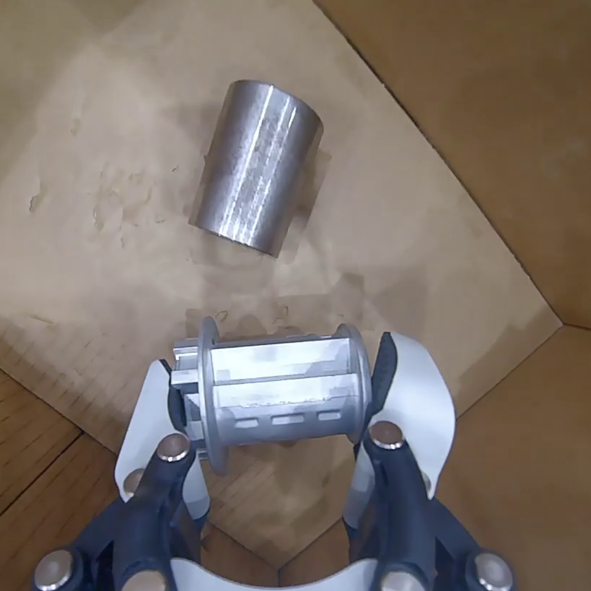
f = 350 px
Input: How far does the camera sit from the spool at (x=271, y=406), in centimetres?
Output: 10.7
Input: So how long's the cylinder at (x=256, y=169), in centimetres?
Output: 5.5
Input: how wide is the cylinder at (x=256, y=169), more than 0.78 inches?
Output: yes
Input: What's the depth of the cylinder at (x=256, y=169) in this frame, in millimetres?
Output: 126
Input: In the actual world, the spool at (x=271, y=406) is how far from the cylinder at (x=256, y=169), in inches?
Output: 3.3
